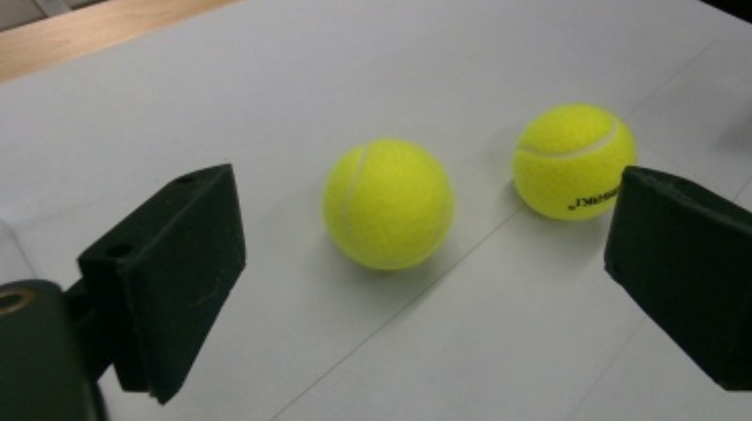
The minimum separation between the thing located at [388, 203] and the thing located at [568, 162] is 2.2 in.
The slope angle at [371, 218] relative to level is 48 degrees.
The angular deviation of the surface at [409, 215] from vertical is 46 degrees.
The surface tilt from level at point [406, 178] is 18 degrees.
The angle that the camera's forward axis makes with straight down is 37 degrees.
